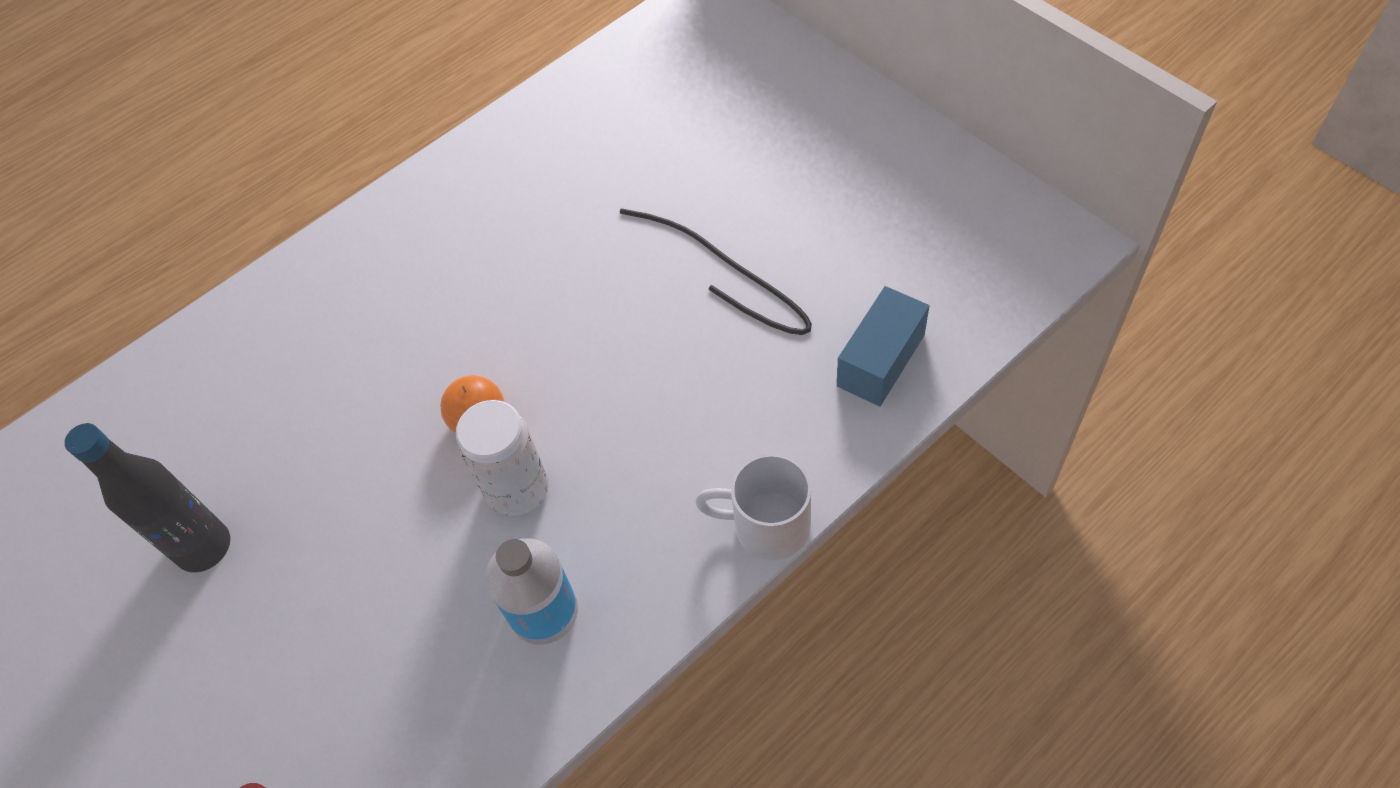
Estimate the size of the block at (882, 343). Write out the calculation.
Actual size ~ 12.0 cm
Edge pixels: (852, 393), (911, 297)
Size in pixels = sqrt((911 - 852)**2 + (393 - 297)**2) = 113 px
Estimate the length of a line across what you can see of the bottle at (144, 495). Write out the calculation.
Actual size ~ 5.8 cm
Edge pixels: (124, 520), (166, 470)
Size in pixels = sqrt((166 - 124)**2 + (520 - 470)**2) = 65 px
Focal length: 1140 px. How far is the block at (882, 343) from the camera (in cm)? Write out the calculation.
Distance = focal length * actual size / size in pixels = 1140 * 12.0 / 113 = 121.1 cm
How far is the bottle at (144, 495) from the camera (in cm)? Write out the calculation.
Distance = focal length * actual size / size in pixels = 1140 * 5.8 / 65 = 101.7 cm
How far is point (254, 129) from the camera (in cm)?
239.3
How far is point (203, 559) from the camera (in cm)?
115.2
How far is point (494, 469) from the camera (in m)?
1.078
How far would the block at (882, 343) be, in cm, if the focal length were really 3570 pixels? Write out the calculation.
Distance = focal length * actual size / size in pixels = 3570 * 12.0 / 113 = 379.1 cm
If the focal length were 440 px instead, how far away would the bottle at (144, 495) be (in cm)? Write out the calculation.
Distance = focal length * actual size / size in pixels = 440 * 5.8 / 65 = 39.3 cm
